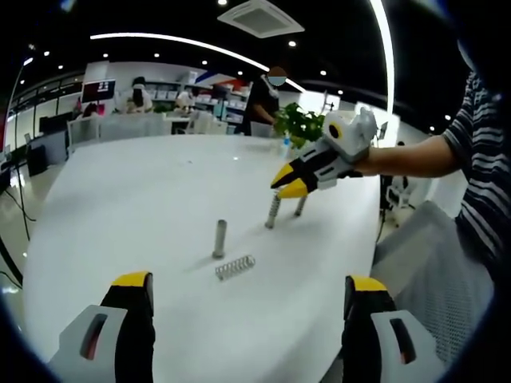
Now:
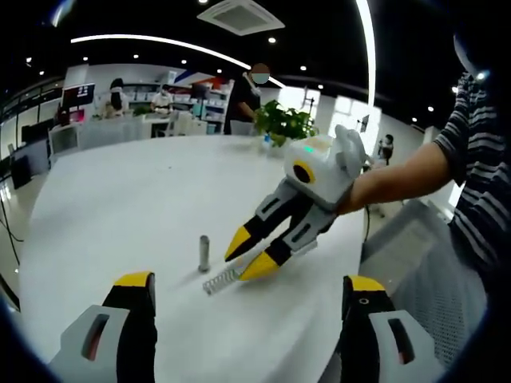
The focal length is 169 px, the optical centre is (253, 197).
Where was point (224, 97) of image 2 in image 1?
[245, 99]
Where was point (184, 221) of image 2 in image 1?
[202, 210]
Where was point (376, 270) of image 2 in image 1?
[387, 271]
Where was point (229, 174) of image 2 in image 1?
[248, 171]
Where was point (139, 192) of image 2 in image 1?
[158, 182]
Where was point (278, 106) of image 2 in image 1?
[298, 109]
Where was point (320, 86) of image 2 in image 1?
[340, 91]
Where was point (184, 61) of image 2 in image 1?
[204, 62]
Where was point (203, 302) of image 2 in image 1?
[214, 287]
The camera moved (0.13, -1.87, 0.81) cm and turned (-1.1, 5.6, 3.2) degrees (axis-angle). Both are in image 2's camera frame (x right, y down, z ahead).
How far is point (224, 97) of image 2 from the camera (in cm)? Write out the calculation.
Same point in image 1: (245, 99)
Lens distortion: too large to triangulate
Estimated depth: about 474.8 cm
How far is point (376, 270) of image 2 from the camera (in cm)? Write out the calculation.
Same point in image 1: (387, 271)
Lens distortion: too large to triangulate
Estimated depth: about 25.2 cm
